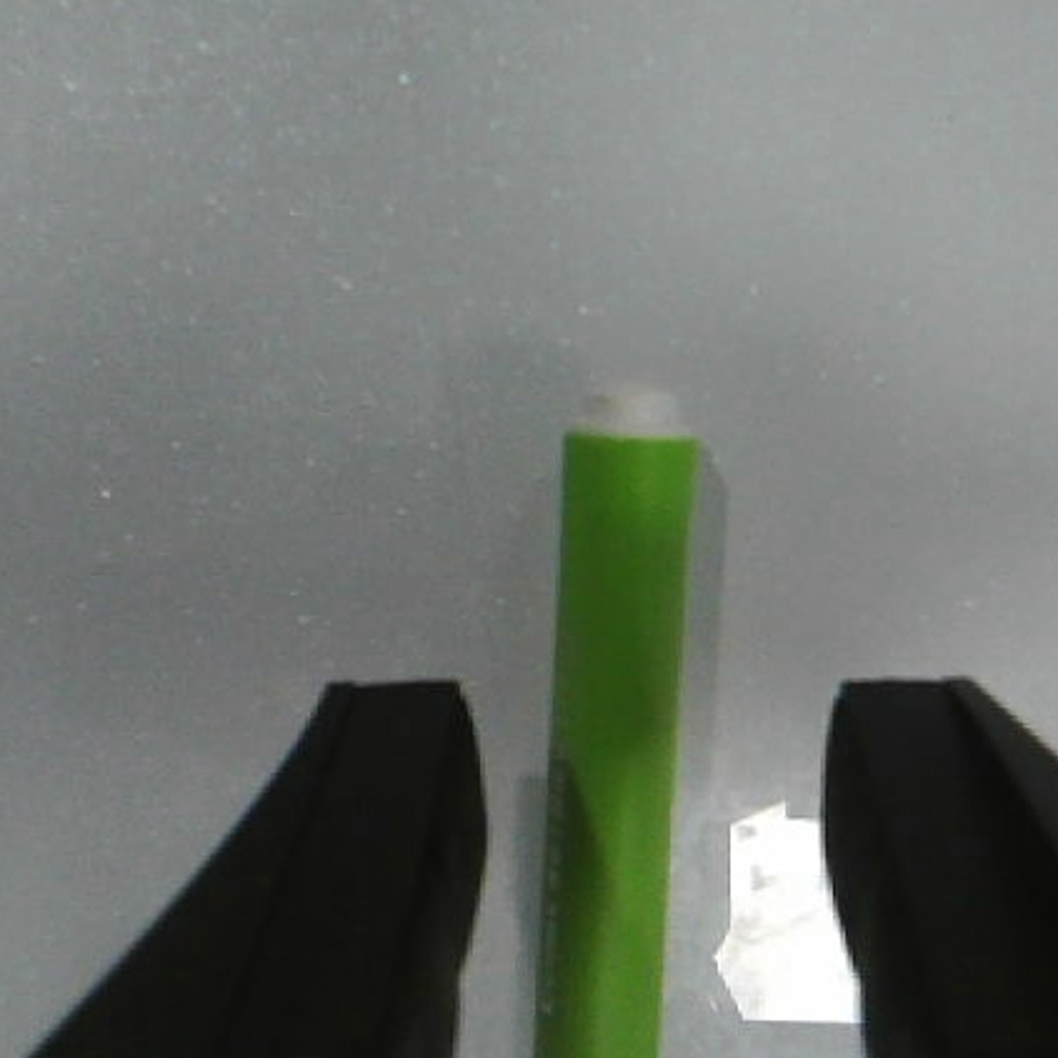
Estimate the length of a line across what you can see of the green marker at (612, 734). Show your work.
Physical size ≈ 1.5 cm
Edge pixels: (552, 732), (679, 738)
Size in the image = √((679 - 552)² + (738 - 732)²) = 127 px
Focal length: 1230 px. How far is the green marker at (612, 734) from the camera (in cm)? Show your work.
Depth = focal length × physical size / size in the image = 1230 × 1.5 / 127 = 14.5 cm
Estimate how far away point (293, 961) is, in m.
0.076
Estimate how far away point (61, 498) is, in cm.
15.6
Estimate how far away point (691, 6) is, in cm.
15.5
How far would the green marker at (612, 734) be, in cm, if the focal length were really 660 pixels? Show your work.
Depth = focal length × physical size / size in the image = 660 × 1.5 / 127 = 7.8 cm
